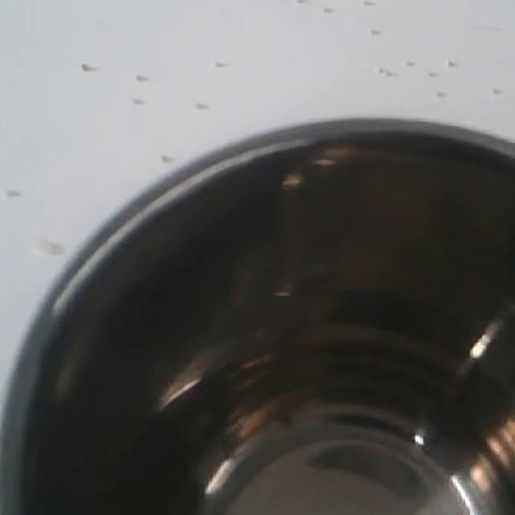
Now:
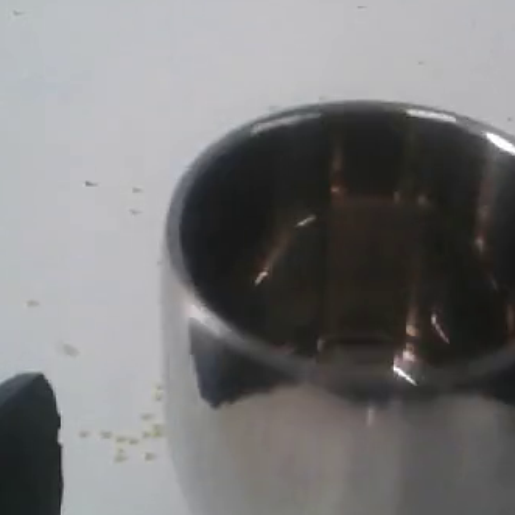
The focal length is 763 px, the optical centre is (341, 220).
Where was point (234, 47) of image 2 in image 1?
out of view
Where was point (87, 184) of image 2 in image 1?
[82, 67]
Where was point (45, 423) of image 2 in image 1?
on the gripper
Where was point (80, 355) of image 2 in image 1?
[63, 254]
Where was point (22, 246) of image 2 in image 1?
[1, 129]
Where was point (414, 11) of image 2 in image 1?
out of view
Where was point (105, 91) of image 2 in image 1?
out of view
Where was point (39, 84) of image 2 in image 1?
out of view
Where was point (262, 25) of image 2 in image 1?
out of view
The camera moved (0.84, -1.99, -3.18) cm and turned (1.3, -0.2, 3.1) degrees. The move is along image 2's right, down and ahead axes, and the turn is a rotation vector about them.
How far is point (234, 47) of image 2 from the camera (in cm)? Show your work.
Match in image 1: out of view, so can't triangulate
Depth ≈ 26.5 cm
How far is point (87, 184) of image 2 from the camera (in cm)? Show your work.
Match in image 1: (82, 67)
Lens distortion: small
Corrected for the turn = (82, 67) rotated by (-1.3, 0.2, -3.1) degrees = (79, 99)
Parallax in y = 99 − 184 = -85 px
Pixels from centre = 99 − 220 = -121 px
Depth = (focal length × move down − pixels from centre × move ahead) / parallax = (763 × (-1.99) − (-121) × (-3.18)) / (-85) = (-1518.37 − 384.78) / (-85) = -1903.15 / (-85) = 22.4 cm
